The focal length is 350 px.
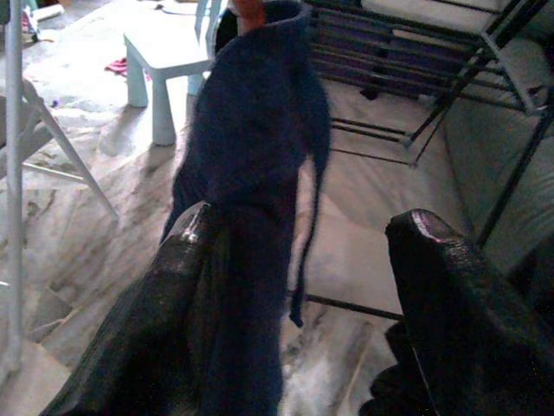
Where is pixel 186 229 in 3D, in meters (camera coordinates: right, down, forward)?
(-0.020, 0.005, 0.077)

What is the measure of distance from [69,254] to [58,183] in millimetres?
260

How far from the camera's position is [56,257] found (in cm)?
87.3

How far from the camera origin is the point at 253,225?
0.100 metres

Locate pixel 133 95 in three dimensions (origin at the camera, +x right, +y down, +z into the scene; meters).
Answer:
(-0.522, -0.394, 1.269)

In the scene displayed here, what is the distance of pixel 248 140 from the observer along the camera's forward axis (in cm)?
10.3

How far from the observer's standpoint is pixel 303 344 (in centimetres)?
81.1

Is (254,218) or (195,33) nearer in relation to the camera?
(254,218)

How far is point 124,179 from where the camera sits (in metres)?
1.059

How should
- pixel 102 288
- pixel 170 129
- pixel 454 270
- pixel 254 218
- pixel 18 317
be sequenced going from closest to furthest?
pixel 454 270 → pixel 254 218 → pixel 18 317 → pixel 102 288 → pixel 170 129

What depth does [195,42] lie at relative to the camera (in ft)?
3.722

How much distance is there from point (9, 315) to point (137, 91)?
0.853m

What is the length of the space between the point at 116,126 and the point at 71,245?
0.497 meters

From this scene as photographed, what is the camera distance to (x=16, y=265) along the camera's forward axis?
64.7 centimetres

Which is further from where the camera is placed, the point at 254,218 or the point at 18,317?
the point at 18,317

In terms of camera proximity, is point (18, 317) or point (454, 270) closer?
point (454, 270)

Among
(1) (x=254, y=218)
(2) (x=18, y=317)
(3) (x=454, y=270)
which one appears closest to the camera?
(3) (x=454, y=270)

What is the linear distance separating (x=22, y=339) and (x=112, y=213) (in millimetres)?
346

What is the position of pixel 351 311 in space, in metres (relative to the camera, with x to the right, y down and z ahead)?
(0.185, 0.270, 0.881)

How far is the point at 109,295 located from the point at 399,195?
2.960 feet

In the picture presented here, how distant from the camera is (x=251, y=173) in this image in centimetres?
10.3

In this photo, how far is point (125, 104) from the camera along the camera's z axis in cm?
130.3

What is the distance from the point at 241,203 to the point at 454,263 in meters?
0.058
